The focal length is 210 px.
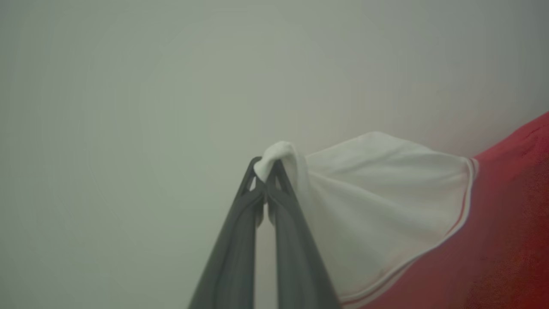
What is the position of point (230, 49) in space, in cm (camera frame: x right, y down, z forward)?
(-5.0, -11.3, 24.1)

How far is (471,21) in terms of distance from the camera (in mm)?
246

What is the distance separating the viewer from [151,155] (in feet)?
0.806

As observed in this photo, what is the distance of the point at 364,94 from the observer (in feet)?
0.818

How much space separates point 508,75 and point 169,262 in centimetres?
49.4

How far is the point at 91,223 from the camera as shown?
9.83 inches

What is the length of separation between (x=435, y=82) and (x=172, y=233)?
37.0 centimetres

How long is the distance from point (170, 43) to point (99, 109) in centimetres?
11.4

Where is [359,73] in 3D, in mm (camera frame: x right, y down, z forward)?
(100, -88, 247)

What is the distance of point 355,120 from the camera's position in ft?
0.825

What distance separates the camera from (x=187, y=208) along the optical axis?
9.95 inches

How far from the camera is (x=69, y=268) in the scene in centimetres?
25.4

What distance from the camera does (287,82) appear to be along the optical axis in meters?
0.245

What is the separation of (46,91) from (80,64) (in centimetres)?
5.3
